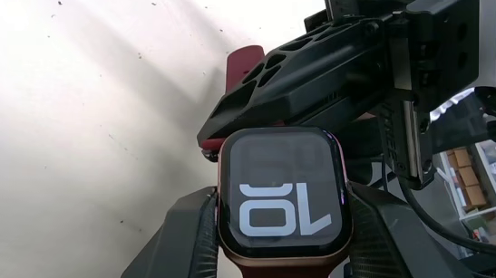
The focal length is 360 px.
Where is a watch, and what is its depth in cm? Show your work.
Location: (285, 222)
Edge pixels: (225, 252), (347, 252)
Size in the image = 347 - 225 = 122 px
True size: about 2.9 cm
Depth = focal length * true size / size in the image = 360 * 2.9 / 122 = 8.6 cm
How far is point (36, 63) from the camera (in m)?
0.143
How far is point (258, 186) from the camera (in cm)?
9.3
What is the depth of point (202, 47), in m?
0.228
